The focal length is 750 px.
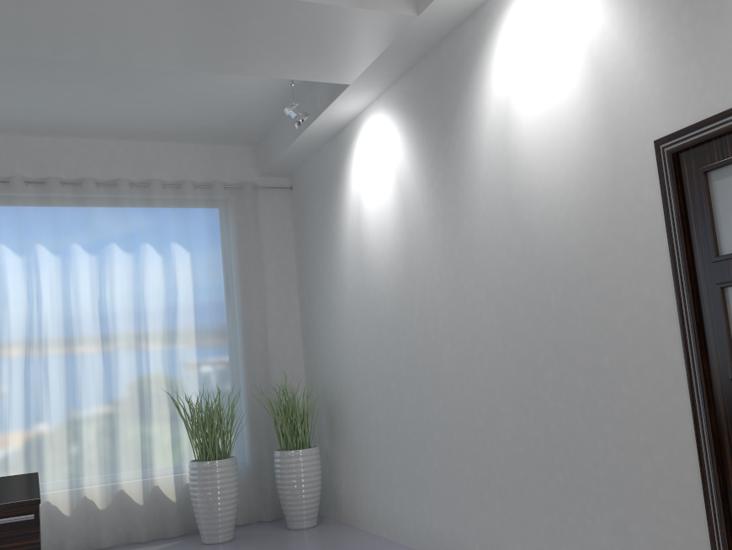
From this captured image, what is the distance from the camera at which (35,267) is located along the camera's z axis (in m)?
6.24

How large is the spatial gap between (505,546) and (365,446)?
6.17 ft

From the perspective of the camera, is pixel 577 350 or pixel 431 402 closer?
pixel 577 350

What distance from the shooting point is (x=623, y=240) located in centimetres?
325

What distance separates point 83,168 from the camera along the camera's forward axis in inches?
259

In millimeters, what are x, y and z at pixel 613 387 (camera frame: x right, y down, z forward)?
(1107, 500, 3322)

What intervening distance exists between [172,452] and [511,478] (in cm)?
340

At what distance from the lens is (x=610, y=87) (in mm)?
3297

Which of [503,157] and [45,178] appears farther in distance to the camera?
[45,178]

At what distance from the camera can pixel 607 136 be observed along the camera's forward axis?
332 cm

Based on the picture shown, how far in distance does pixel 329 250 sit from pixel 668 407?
3.79 m

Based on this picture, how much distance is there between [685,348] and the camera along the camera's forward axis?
2.94 meters

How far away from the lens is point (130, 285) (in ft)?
21.3

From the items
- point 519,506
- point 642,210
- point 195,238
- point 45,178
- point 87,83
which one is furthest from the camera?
point 195,238

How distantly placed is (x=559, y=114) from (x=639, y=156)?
583 mm

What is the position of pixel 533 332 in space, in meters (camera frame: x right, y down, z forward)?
(0.86, 0.30, 3.85)

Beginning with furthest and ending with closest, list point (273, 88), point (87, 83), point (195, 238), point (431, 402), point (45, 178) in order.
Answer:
point (195, 238)
point (45, 178)
point (273, 88)
point (87, 83)
point (431, 402)

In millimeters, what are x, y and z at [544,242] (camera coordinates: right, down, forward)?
(897, -160, 3743)

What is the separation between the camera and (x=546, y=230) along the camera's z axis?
3728 mm

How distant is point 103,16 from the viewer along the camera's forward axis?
3942mm

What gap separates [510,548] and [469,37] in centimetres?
289

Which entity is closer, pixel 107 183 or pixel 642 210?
pixel 642 210

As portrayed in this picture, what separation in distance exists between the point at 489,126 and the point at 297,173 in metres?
3.24
